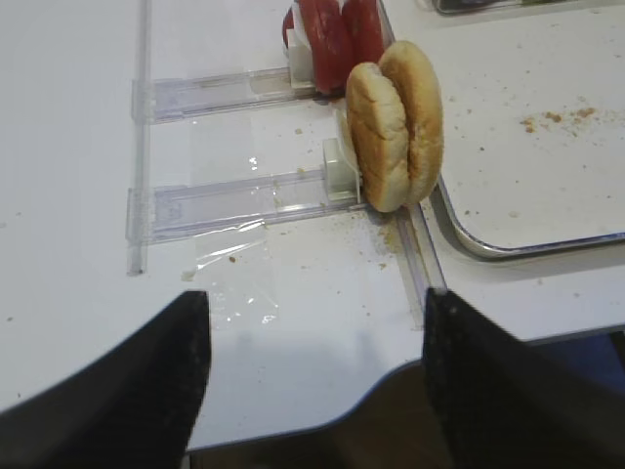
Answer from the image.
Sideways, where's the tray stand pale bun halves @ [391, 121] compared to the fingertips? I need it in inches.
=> right: 1.6 in
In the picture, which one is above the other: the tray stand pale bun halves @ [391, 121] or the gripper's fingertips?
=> the tray stand pale bun halves @ [391, 121]
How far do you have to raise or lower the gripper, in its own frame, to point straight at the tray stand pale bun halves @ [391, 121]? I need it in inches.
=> up: 1.0 in
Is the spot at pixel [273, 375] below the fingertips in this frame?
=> yes
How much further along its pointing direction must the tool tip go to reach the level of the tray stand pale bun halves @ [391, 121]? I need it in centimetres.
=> 13.8 cm
